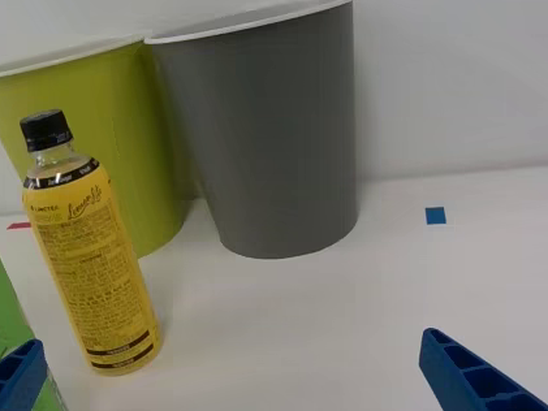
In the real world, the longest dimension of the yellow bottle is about 20.6 cm.
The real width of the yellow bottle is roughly 6.1 cm.
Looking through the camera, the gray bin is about 45.5 cm away.
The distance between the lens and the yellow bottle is 36.1 cm.
